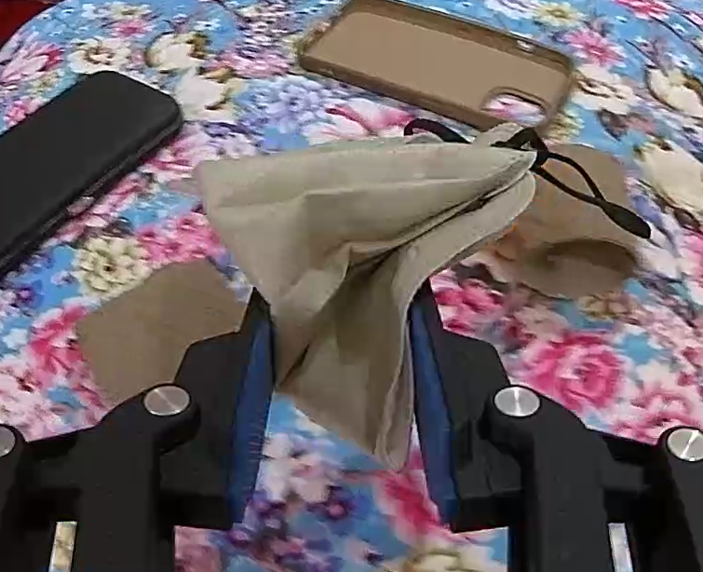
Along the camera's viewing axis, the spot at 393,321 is 117 mm out.
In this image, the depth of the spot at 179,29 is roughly 334 mm.
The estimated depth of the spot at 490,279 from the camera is 212 mm.
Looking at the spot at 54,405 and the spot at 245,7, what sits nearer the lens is the spot at 54,405.
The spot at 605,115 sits 264 mm from the camera.
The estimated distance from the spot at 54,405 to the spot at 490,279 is 166 mm.
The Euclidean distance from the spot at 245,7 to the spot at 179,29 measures 48 mm.
